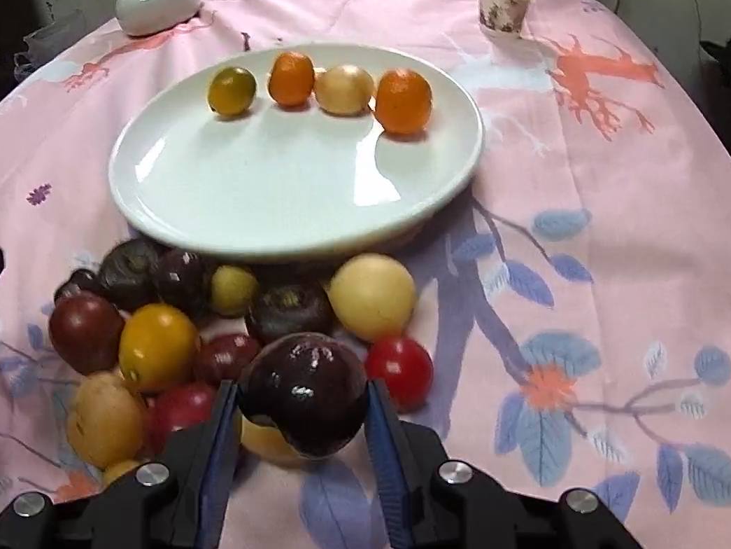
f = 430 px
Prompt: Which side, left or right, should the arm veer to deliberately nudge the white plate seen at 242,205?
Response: Left.

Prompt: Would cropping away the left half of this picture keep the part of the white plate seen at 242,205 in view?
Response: No.

